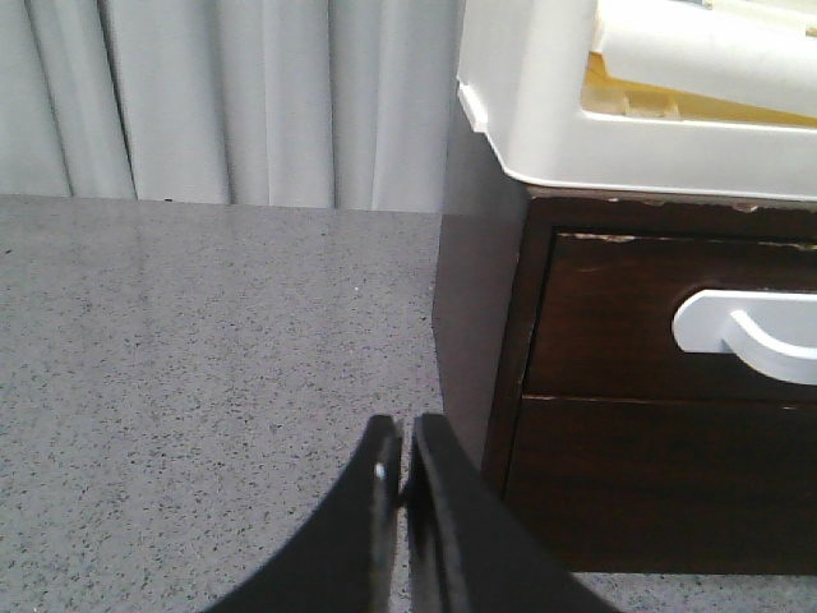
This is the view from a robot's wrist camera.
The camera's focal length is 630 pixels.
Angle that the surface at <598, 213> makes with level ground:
89 degrees
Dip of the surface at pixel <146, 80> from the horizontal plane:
88 degrees
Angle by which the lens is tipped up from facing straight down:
59 degrees
